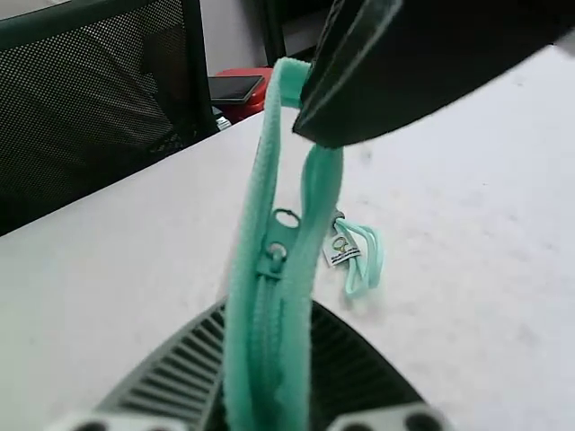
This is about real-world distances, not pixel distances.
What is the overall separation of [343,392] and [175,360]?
38 mm

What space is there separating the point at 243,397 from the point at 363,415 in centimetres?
2.6

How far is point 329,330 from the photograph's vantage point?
10.5 cm

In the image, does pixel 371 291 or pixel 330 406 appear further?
pixel 371 291

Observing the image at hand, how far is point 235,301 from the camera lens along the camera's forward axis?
0.320ft

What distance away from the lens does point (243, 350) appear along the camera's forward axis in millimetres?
94

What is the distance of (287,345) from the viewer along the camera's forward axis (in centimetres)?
9.6

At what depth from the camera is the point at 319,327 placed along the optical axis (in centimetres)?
10.7

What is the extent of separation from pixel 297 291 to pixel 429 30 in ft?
0.204

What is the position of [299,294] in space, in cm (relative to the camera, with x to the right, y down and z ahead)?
(0.5, 2.1, 10.0)

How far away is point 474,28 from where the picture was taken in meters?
0.064

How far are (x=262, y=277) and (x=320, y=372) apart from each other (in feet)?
0.085

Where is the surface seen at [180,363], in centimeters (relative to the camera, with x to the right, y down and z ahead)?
(-2.2, 3.5, 9.4)

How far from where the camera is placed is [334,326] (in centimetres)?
10.7

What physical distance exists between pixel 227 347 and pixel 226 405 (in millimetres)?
12

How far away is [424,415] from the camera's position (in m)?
0.077

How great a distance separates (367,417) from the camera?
0.254 feet

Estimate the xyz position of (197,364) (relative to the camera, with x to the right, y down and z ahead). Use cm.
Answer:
(-1.8, 3.5, 9.4)
